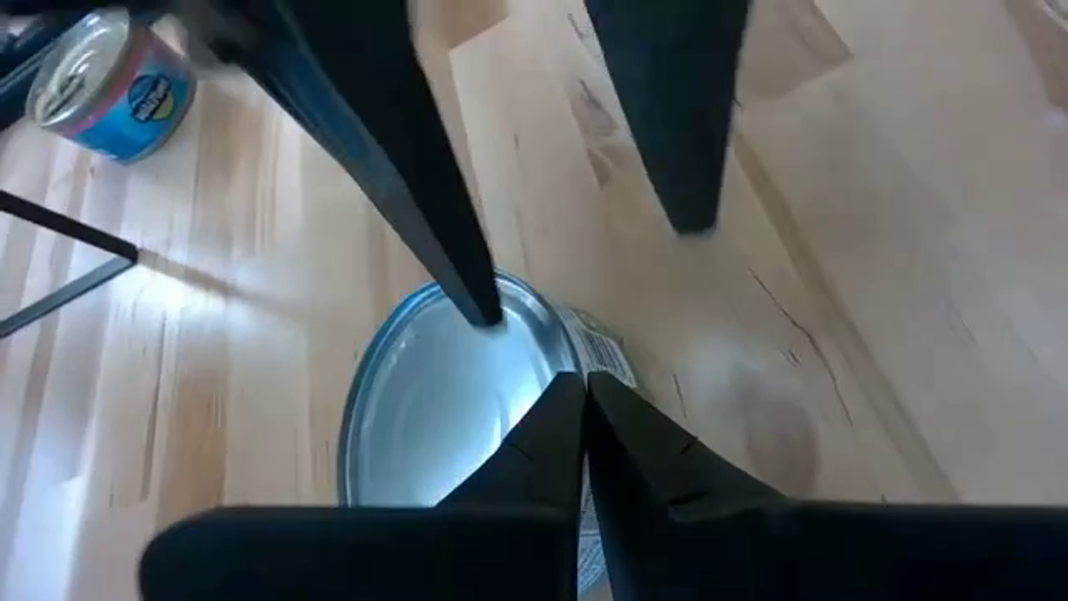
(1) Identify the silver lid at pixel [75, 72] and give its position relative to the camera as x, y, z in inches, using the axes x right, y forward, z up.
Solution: [-10.6, 12.2, 5.3]
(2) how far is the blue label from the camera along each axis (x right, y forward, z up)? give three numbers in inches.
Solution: [-9.2, 12.3, 4.2]
